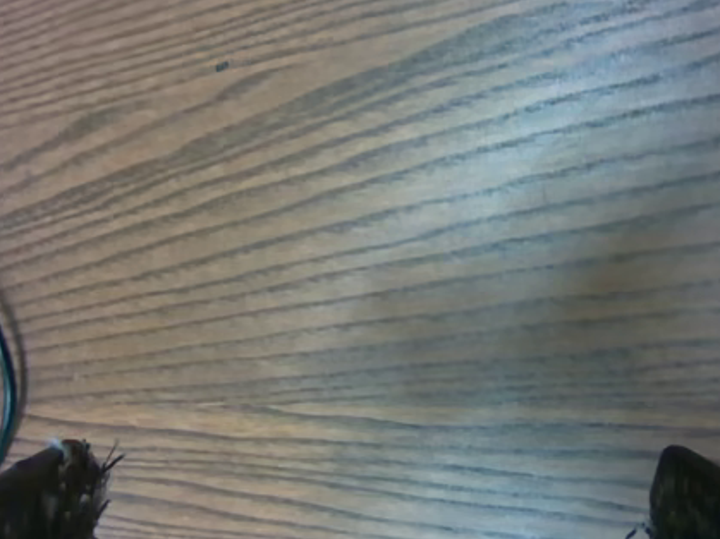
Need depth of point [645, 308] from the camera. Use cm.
15.9cm
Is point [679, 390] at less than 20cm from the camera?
yes
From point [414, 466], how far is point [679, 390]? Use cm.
8.7cm
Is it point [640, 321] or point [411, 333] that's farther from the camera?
point [411, 333]
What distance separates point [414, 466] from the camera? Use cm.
19.1cm
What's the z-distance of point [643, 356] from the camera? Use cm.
16.0cm
